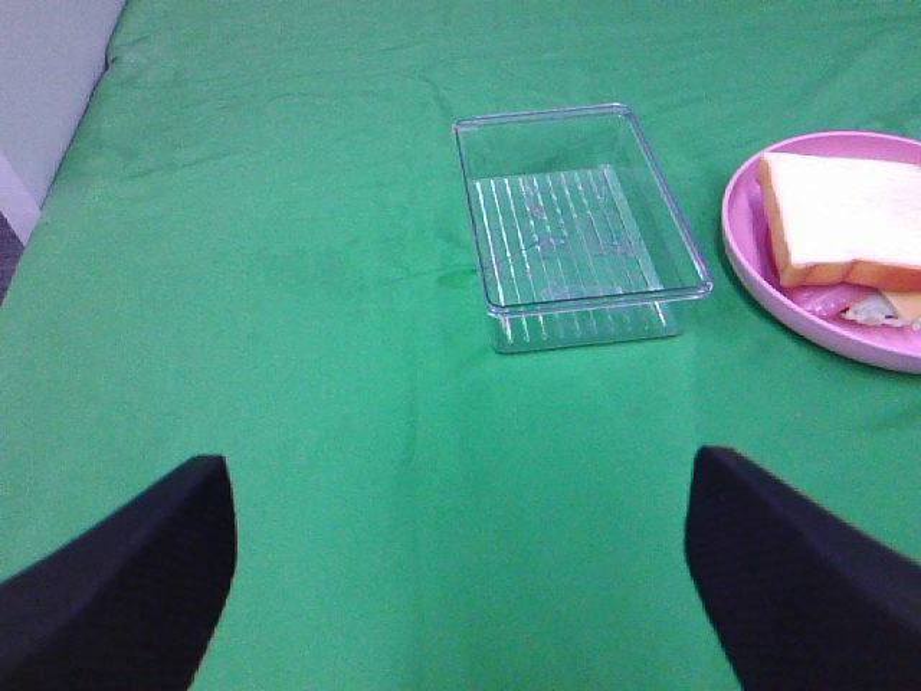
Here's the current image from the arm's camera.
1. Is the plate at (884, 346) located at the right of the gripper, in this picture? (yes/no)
yes
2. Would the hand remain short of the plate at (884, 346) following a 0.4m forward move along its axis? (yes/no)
no
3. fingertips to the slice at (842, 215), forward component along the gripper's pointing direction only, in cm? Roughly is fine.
about 33cm
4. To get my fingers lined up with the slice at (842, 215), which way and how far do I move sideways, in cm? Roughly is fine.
right 24cm
